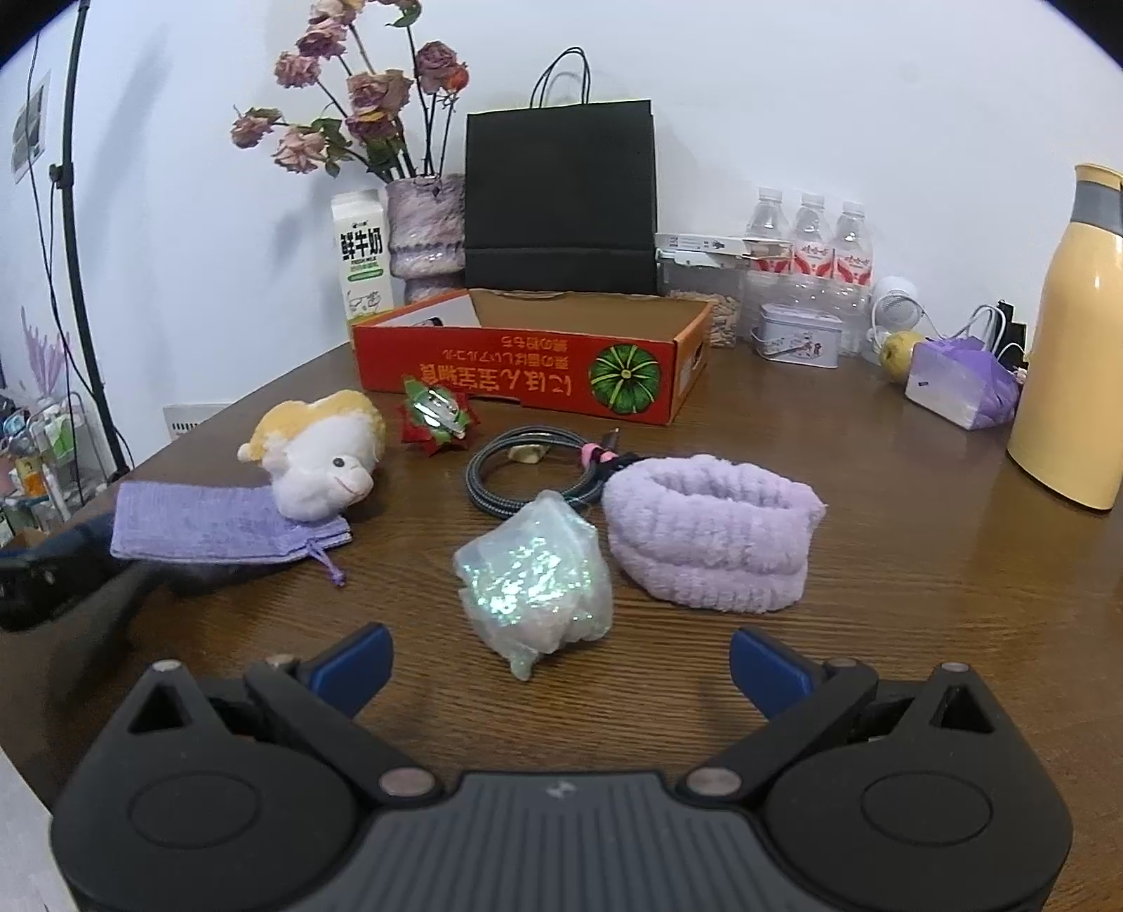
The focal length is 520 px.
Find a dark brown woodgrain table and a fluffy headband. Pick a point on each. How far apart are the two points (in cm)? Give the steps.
Dark brown woodgrain table: pixel (878, 562), depth ≈ 25.7 cm
Fluffy headband: pixel (709, 530), depth ≈ 20.9 cm
Gap across the image ≈ 12.1 cm
Depth gap = 25.7 - 20.9 = 4.8 cm
Total distance = sqrt(gap across the image^2 + depth gap^2) = sqrt(12.1^2 + 4.8^2) = 13.0 cm
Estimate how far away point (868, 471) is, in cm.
35.0
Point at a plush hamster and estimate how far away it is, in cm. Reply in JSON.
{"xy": [320, 450], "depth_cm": 28.3}
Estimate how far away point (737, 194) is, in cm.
61.8
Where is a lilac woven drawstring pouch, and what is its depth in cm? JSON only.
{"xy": [204, 523], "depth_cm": 24.0}
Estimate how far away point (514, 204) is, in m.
0.600
